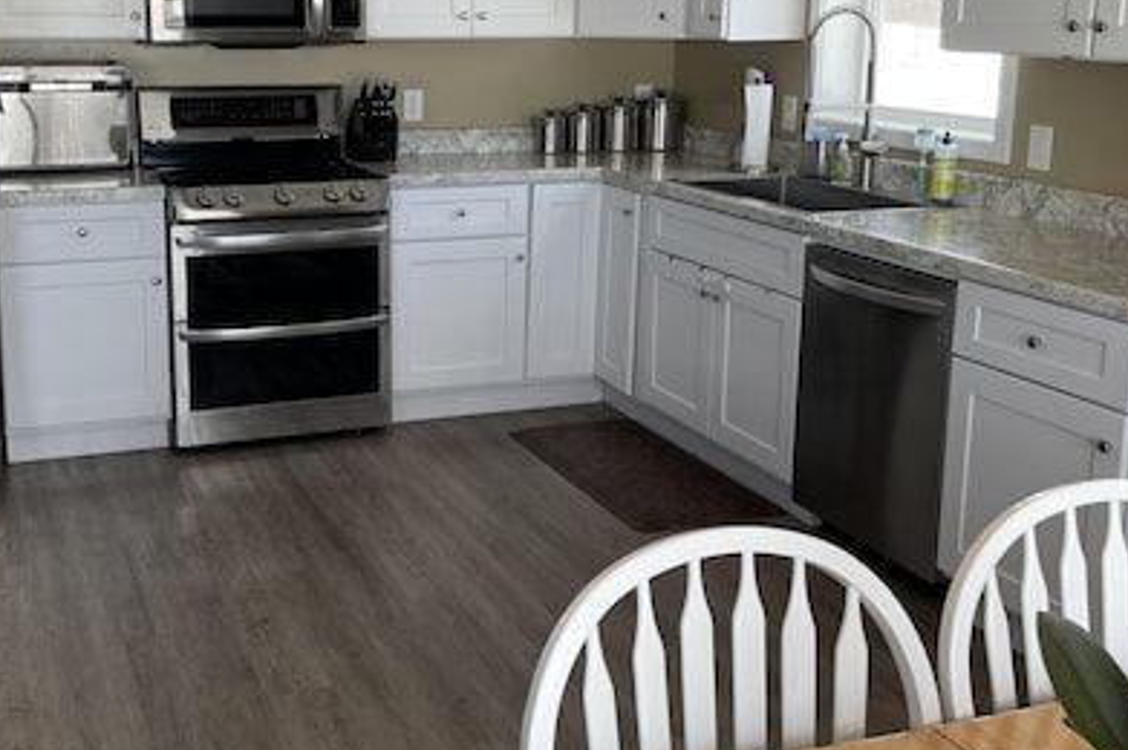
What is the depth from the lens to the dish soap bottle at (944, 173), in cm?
395.1
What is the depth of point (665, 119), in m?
5.434
